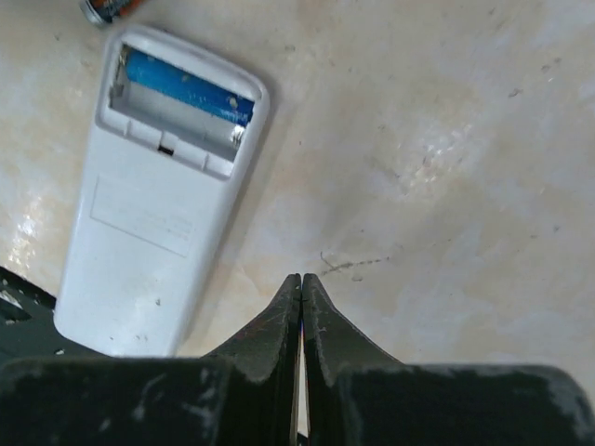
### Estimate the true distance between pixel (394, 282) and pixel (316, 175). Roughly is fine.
6 cm

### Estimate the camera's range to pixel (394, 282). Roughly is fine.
17 cm

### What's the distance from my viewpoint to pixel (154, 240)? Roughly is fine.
15 cm

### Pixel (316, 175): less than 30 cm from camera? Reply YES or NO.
YES

